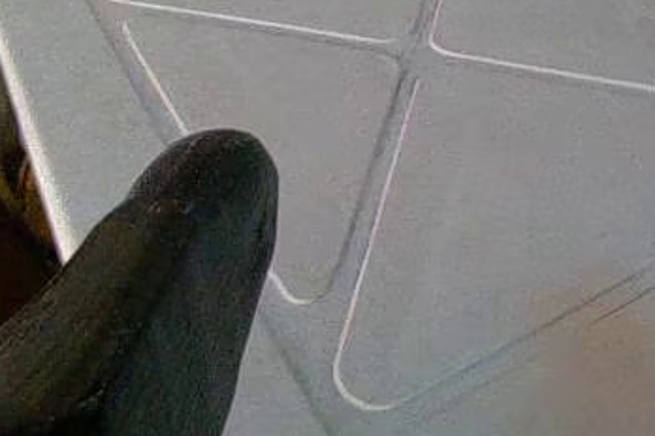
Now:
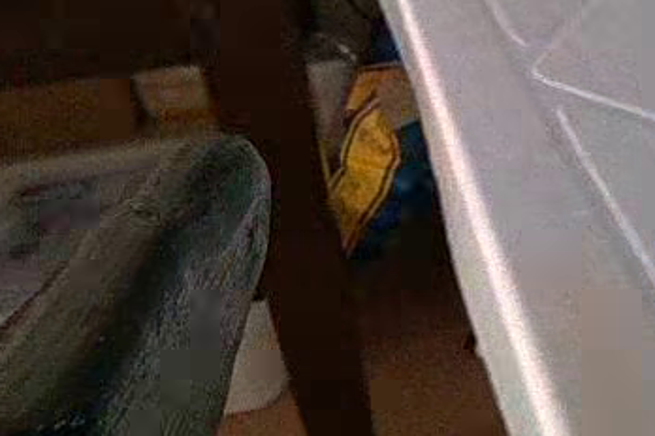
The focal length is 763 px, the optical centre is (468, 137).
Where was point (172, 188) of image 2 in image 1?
on the gripper
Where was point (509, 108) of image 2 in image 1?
[71, 29]
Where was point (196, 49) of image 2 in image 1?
out of view
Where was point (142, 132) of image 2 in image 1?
out of view
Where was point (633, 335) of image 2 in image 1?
hidden
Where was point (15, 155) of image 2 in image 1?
out of view
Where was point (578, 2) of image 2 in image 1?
out of view
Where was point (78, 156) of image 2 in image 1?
out of view
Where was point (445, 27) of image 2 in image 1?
out of view
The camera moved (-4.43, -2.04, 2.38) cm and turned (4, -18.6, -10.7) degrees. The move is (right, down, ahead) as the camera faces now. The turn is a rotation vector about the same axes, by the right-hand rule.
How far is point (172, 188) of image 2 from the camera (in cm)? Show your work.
Same point in image 1: it moves with the camera, so can't triangulate
Depth ≈ 8.3 cm
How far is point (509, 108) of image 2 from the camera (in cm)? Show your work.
Same point in image 1: (71, 29)
Lens distortion: small
Without the rotation = (71, 29) rotated by (-4, 18.6, 10.7) degrees = (368, 49)
Disparity in x = 368 − 509 = -141 px
Pixels from centre = 368 − 468 = -100 px
Depth = (focal length × move right − pixels from centre × move ahead) / disparity = (763 × (-4.43) − (-100) × 2.38) / (-141) = (-3380.09 − (-238)) / (-141) = -3142.09 / (-141) = 22.3 cm
